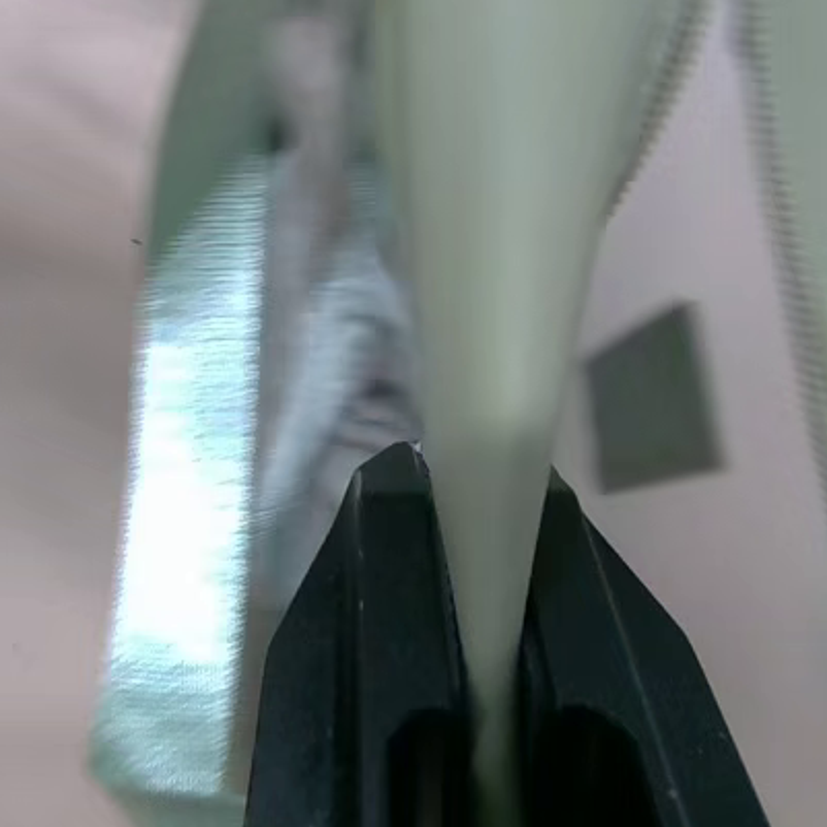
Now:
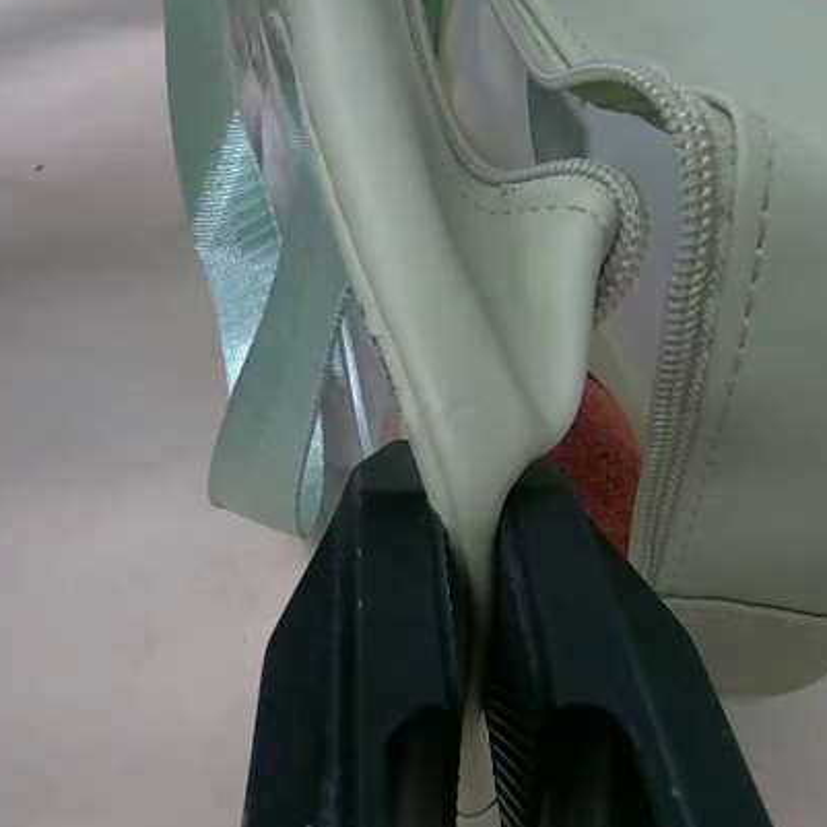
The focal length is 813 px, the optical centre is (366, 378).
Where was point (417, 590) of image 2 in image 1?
on the gripper
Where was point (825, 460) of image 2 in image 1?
out of view
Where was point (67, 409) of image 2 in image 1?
out of view
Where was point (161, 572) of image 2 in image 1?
out of view
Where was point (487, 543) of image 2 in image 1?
on the gripper
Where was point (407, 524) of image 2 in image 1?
on the gripper
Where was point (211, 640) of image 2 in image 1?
out of view
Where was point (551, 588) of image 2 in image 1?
on the gripper
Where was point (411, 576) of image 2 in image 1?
on the gripper
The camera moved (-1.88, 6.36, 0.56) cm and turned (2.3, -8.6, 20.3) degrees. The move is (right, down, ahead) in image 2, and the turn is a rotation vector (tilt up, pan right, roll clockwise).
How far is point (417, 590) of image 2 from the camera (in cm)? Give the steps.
Same point in image 1: it moves with the camera, so can't triangulate
Estimated depth ≈ 6.3 cm
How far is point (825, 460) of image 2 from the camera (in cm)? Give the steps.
Same point in image 1: out of view, so can't triangulate
Estimated depth ≈ 8.9 cm
